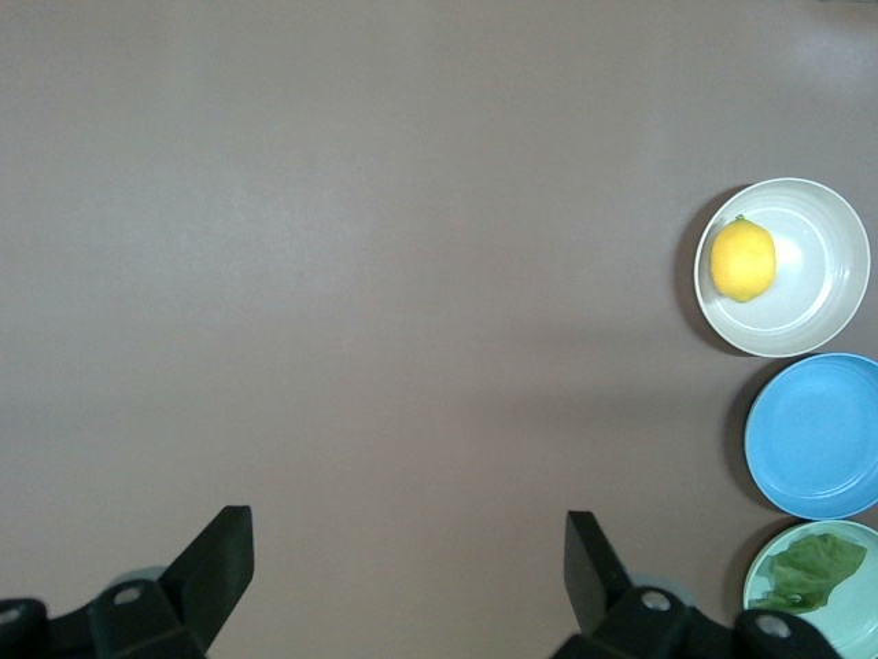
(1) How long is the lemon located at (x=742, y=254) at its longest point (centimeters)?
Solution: around 8.9 centimeters
